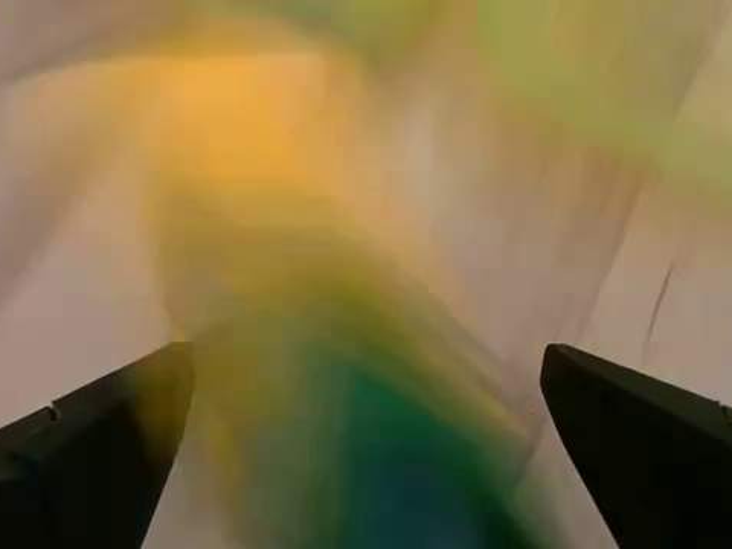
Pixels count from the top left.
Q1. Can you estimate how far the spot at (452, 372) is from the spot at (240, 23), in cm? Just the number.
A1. 12.6

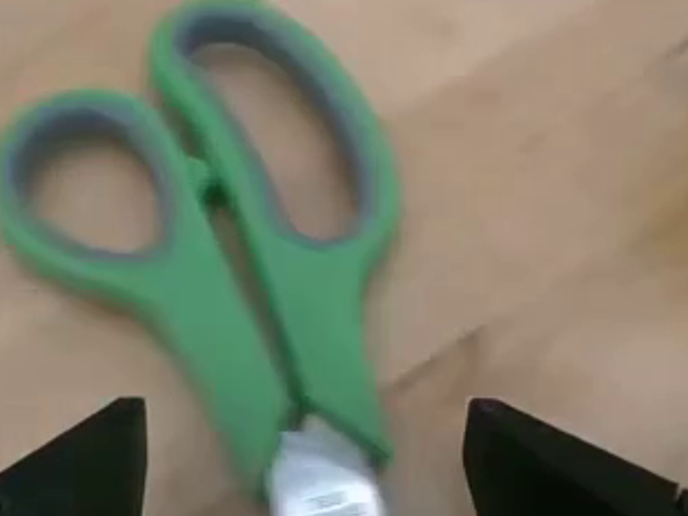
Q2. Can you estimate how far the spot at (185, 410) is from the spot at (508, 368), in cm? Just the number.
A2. 5.8

